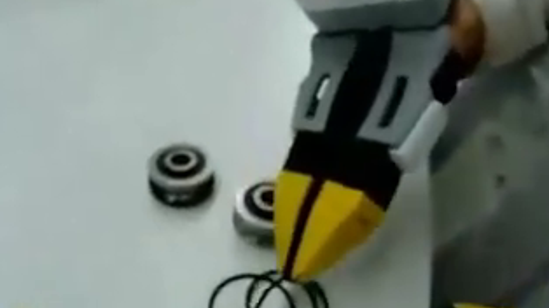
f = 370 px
| the small metal wheel @ (182,177) measured width | 0.040 metres |
| distance camera to the small metal wheel @ (182,177) | 0.225 metres |
